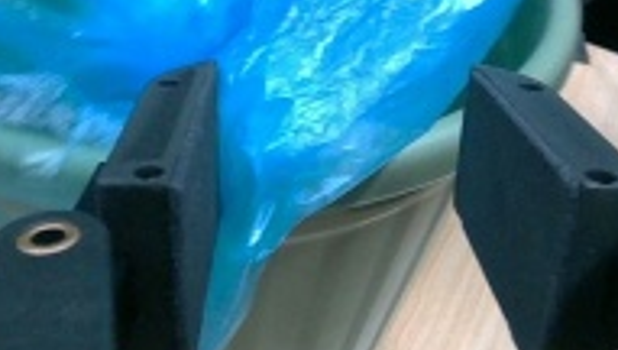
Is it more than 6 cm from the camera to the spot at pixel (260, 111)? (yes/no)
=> yes
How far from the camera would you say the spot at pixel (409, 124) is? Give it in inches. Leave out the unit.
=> 5.5
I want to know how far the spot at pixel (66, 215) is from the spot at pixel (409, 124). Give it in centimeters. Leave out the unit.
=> 8.0
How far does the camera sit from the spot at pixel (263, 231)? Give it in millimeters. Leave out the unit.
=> 115
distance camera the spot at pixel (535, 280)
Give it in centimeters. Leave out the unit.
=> 8.6
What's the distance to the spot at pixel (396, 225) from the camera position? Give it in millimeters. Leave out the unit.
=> 179
